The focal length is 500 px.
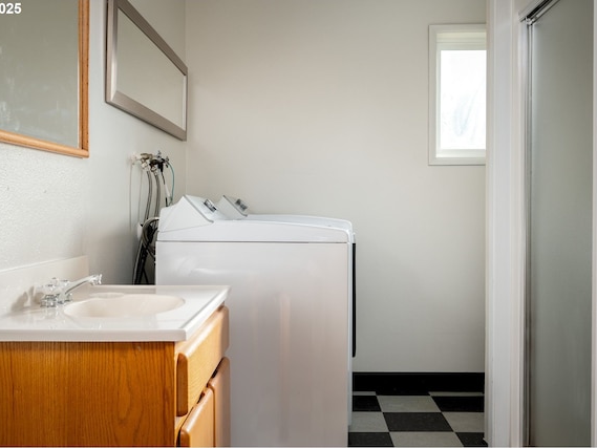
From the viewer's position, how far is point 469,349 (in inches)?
122

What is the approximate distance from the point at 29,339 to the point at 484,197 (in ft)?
8.71

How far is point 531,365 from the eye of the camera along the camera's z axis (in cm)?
213

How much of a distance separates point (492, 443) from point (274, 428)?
1014mm

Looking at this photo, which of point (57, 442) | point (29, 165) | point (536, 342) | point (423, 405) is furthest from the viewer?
point (423, 405)

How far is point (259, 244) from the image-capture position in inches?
82.0

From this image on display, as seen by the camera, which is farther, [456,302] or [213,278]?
[456,302]

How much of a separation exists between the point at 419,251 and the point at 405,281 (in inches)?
8.2

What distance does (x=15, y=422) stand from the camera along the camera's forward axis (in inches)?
43.1

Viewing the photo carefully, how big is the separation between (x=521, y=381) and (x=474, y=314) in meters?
0.93

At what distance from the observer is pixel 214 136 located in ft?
10.3

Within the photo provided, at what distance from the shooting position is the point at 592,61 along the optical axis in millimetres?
1604

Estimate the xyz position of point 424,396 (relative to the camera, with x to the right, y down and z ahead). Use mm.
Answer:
(762, 1041, 3028)

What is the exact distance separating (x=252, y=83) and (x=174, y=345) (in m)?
2.29

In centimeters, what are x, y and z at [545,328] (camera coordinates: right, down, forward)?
(99, 42, 200)

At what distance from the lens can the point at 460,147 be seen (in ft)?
10.4

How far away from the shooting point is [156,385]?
1110 millimetres

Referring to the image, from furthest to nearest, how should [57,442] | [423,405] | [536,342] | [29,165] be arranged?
[423,405]
[536,342]
[29,165]
[57,442]

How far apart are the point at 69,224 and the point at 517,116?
186 cm

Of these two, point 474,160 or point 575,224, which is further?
point 474,160

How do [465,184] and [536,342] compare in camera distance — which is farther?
[465,184]

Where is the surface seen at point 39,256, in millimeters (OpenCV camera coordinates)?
(-788, 99, 1547)

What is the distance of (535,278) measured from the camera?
6.83ft
